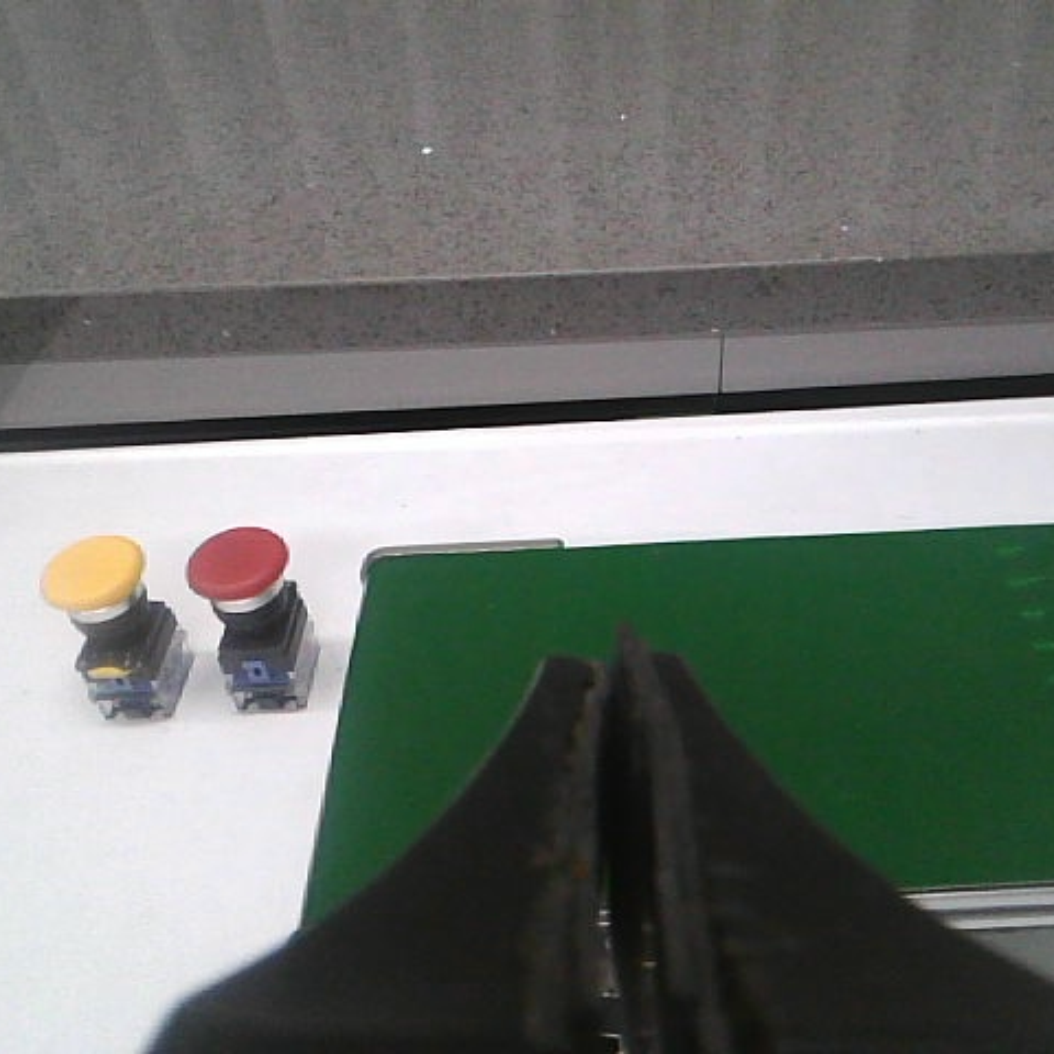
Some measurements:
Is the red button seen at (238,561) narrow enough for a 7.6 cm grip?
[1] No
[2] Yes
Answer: [2] Yes
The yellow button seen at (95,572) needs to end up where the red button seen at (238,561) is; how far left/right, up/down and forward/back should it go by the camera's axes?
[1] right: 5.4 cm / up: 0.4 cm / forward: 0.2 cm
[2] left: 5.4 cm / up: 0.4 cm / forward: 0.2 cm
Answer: [1] right: 5.4 cm / up: 0.4 cm / forward: 0.2 cm
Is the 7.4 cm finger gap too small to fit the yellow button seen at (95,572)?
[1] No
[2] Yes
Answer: [1] No
